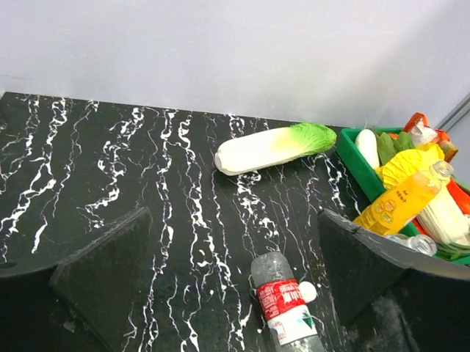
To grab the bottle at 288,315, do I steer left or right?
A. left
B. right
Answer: B. right
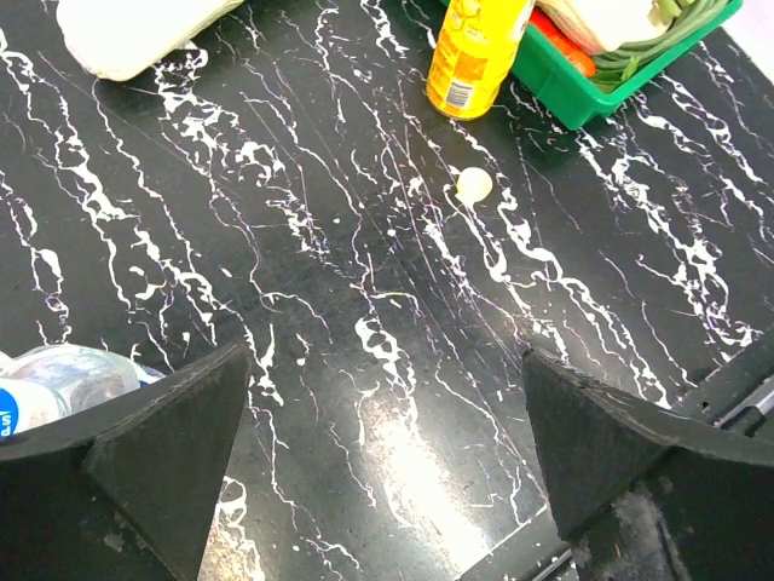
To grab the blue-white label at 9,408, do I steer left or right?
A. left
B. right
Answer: A. left
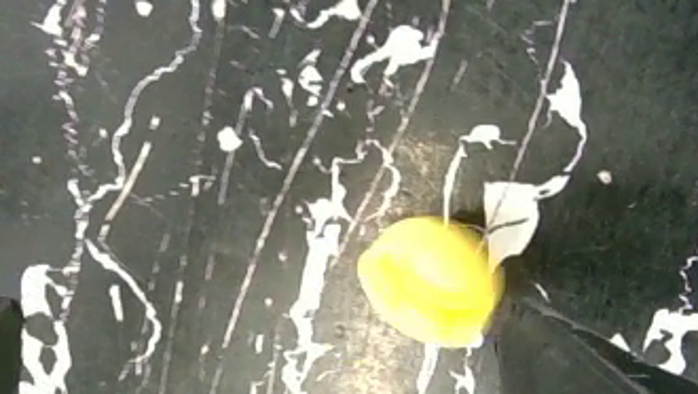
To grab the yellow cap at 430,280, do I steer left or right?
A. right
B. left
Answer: A. right
